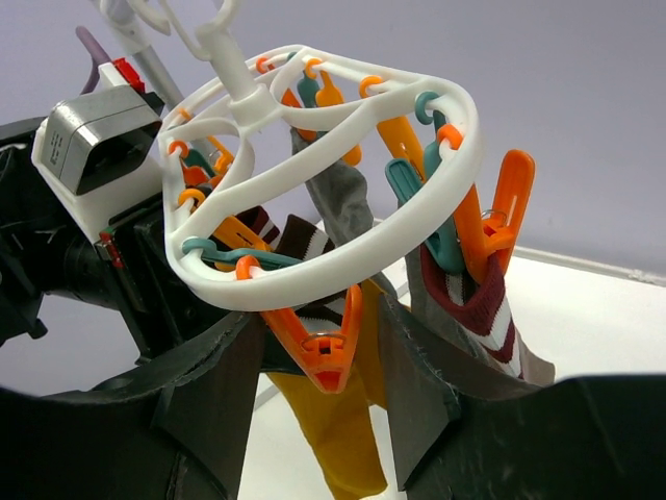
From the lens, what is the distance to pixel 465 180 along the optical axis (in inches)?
4.74

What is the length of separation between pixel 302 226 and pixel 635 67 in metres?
0.39

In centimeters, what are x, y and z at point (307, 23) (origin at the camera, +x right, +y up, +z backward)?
(-4.1, 34.1, -60.8)

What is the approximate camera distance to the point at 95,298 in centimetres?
24.6

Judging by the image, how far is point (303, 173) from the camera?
169 millimetres

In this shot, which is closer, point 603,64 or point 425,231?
point 425,231

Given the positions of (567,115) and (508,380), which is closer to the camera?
(508,380)

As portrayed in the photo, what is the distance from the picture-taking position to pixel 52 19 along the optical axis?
57.3cm

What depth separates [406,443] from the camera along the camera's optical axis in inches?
3.69

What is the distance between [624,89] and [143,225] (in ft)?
1.58

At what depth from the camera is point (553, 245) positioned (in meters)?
0.62

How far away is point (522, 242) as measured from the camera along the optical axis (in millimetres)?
653

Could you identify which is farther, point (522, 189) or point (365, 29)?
point (365, 29)

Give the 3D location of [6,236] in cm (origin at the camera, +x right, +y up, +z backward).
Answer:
(-19.6, 1.0, -24.2)

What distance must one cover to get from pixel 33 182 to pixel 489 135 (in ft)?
1.71

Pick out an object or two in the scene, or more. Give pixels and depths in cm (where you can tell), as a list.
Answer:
- mustard sock [337,443]: 28.1 cm
- striped sock [480,307]: 15.7 cm
- empty orange clip [328,350]: 15.4 cm
- ring [343,246]

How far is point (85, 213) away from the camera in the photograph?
192 mm

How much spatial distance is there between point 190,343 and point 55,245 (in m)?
0.21
